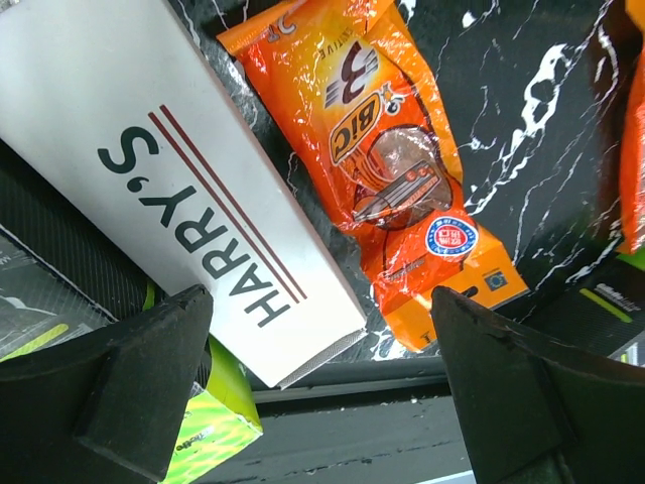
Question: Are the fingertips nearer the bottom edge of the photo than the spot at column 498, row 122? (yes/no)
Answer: yes

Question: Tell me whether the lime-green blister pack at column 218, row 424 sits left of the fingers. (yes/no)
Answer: yes

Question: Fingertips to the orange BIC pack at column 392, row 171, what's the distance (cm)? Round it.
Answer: about 6 cm

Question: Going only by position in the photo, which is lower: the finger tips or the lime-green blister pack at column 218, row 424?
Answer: the lime-green blister pack at column 218, row 424

